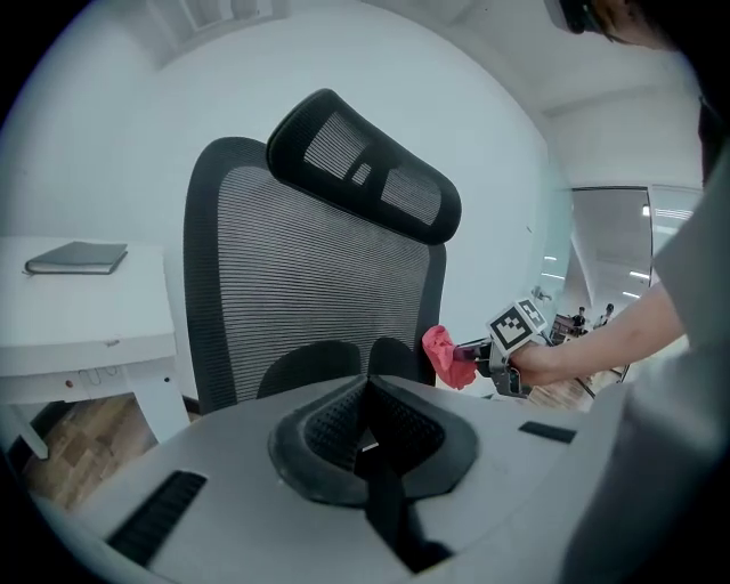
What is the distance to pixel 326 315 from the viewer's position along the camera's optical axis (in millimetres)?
246

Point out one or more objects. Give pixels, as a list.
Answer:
- mesh chair (309, 284)

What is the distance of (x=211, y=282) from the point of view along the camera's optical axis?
0.521 ft

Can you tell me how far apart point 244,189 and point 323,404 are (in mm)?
259

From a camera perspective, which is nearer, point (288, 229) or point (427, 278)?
point (288, 229)

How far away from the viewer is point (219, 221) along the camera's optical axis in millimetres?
164

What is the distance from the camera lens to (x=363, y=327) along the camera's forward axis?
0.924ft

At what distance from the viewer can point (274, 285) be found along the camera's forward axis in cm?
20.5

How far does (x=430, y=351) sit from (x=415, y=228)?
0.258 m

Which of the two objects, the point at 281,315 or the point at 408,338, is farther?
the point at 408,338

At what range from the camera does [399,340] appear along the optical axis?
32.8 cm

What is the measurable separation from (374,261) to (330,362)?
18.1cm

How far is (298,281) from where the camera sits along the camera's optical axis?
22.3 centimetres

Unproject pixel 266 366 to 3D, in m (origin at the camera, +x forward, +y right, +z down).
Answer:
(0.192, -0.128, 0.097)

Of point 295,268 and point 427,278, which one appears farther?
point 427,278

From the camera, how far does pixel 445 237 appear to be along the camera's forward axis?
1.100 ft

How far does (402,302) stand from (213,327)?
30.8 cm

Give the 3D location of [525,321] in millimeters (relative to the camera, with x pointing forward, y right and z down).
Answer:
(209, 247, 46)
